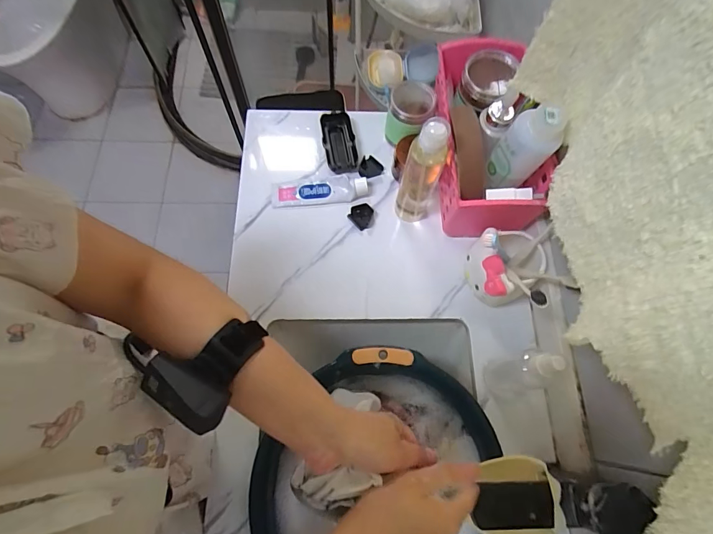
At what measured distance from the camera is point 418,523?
328 millimetres

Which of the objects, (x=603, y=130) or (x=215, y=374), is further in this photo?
(x=603, y=130)

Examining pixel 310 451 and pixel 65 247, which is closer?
pixel 65 247

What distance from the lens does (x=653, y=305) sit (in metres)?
0.31

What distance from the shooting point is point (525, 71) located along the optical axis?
1.624 ft

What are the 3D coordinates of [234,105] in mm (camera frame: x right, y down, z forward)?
(-428, -565, 1379)

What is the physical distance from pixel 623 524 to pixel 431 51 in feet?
3.54

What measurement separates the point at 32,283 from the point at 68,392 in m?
0.08

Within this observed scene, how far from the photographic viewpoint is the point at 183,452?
421 mm

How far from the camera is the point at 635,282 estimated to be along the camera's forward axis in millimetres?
351

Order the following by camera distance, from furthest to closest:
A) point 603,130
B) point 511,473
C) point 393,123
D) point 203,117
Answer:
point 203,117
point 393,123
point 511,473
point 603,130

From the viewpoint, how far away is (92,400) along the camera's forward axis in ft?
0.87

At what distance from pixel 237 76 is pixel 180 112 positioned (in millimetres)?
617

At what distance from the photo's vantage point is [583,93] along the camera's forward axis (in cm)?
44.3

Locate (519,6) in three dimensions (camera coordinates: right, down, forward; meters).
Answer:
(0.369, -0.590, 0.895)

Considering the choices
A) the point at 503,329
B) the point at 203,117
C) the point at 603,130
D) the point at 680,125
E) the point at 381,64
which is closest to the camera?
the point at 680,125

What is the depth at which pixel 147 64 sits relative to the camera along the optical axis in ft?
5.99

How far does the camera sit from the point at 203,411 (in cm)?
29.4

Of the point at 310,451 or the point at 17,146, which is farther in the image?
the point at 310,451

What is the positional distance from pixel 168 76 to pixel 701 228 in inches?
82.15

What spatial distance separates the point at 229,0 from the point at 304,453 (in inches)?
93.40

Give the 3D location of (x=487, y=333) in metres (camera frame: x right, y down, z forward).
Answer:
(0.196, 0.100, 0.594)

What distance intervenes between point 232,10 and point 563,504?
2.42 metres
